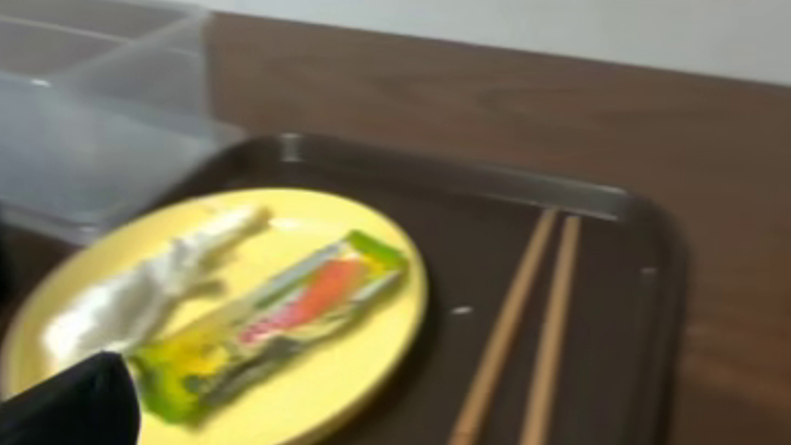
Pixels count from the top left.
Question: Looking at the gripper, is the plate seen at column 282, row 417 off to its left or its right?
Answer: Left.

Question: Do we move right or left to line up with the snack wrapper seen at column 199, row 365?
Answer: Left.

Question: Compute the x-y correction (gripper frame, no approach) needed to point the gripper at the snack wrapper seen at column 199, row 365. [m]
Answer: 0.120 metres to the left, 0.141 metres down.

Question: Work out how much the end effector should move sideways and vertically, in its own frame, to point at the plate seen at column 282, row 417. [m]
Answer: 0.079 metres to the left, 0.150 metres down.

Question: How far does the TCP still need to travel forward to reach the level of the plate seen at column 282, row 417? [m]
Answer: ~0.149 metres.

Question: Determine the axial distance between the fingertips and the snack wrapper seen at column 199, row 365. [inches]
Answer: ~6.7 inches.

